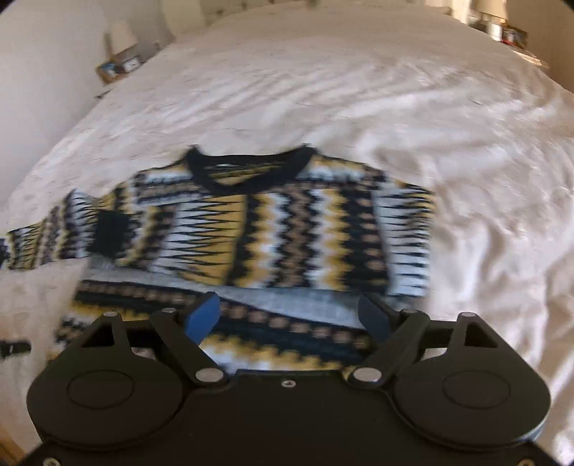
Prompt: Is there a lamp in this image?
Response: yep

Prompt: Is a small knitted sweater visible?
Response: yep

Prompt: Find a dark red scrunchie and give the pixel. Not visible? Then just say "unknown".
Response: unknown

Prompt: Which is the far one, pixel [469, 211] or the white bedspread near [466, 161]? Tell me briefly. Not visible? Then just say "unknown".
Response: The white bedspread near [466, 161], I'd say.

